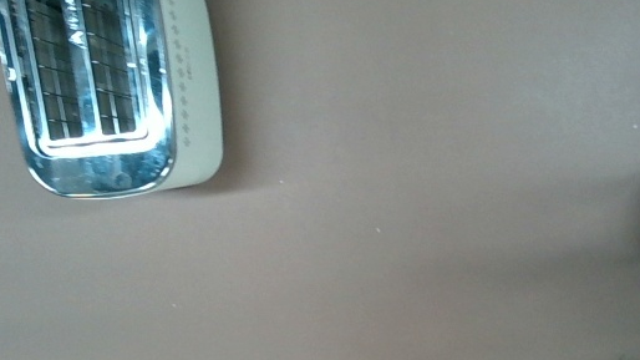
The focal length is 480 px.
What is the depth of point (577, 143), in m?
0.60
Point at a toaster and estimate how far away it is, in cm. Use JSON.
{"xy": [105, 31], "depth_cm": 46.3}
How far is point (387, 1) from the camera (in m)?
0.58
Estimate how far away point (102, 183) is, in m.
0.47
